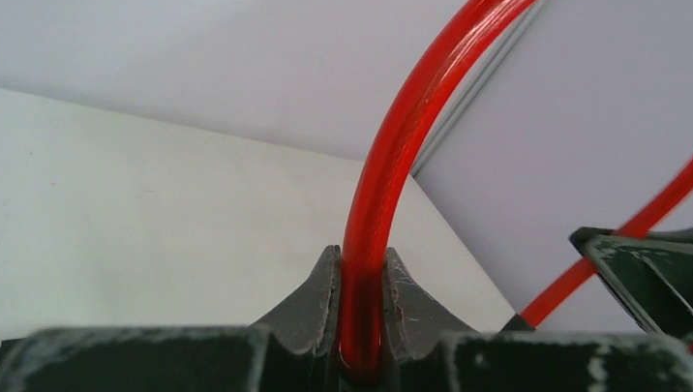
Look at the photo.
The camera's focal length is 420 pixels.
Input: I'd like to know which is nearer the camera: the point at x=559, y=324 or the point at x=185, y=27. Reply in plain English.
Output: The point at x=185, y=27.
Input: Does the point at x=551, y=203 appear deeper in the image than the point at x=363, y=158?
Output: no
Input: How much further from the camera does the point at x=363, y=312 appear to be than the point at x=453, y=325? Reply in plain English.
Output: The point at x=363, y=312 is 3.2 cm farther back.
Input: how far between the point at x=363, y=312 and the point at x=559, y=324
Reply in plain English.
Output: Somewhere around 84.5 cm.
Input: please estimate depth for the point at x=583, y=316
Reply in plain English.
Output: Somewhere near 77.5 cm.
Input: Could you work out the distance between the point at x=453, y=325 and the point at x=583, y=316? Reply in plain English.
Output: Roughly 84.7 cm in a straight line.
